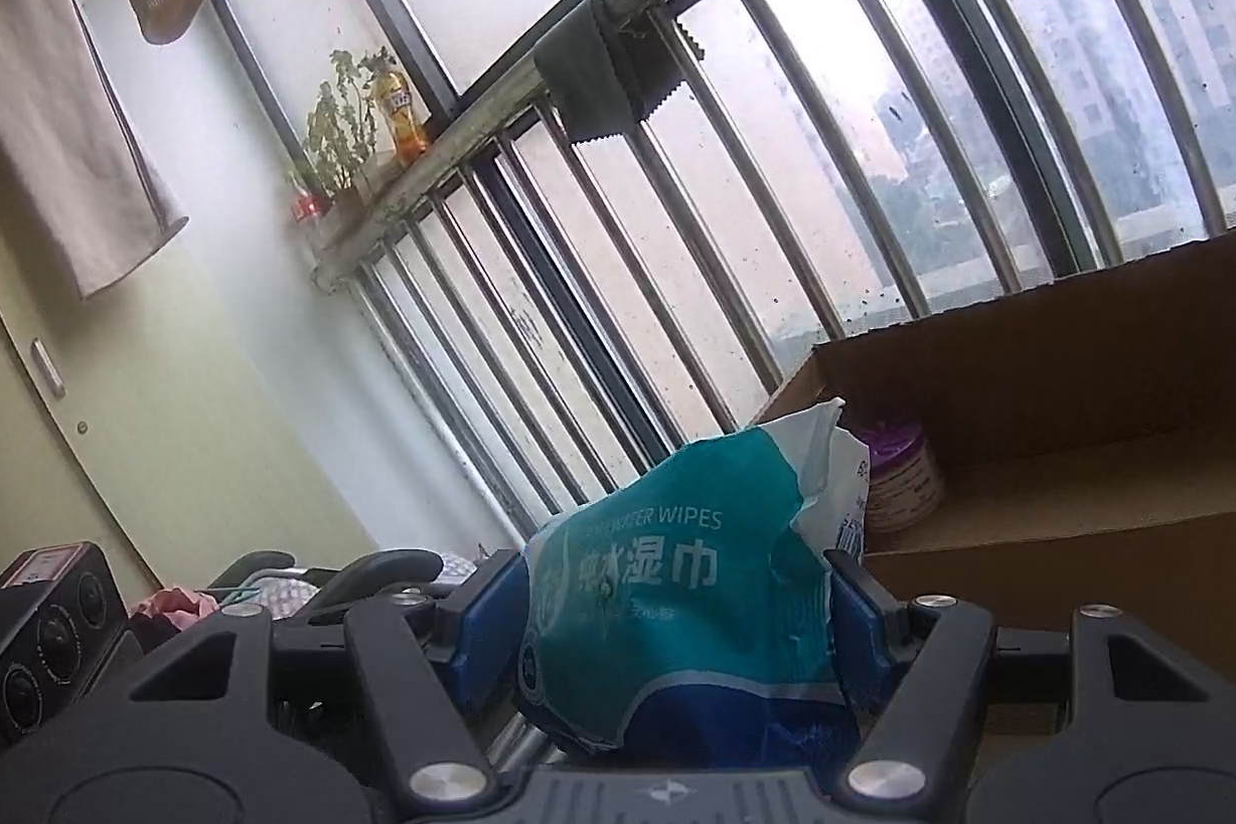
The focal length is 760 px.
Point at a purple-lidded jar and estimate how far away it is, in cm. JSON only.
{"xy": [906, 482], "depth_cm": 44.3}
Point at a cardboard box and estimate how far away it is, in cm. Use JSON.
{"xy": [1107, 423], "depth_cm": 39.3}
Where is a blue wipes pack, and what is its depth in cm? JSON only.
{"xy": [676, 637], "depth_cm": 10.9}
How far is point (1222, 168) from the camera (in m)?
0.599
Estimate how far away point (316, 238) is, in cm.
157.1
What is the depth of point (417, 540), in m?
1.650
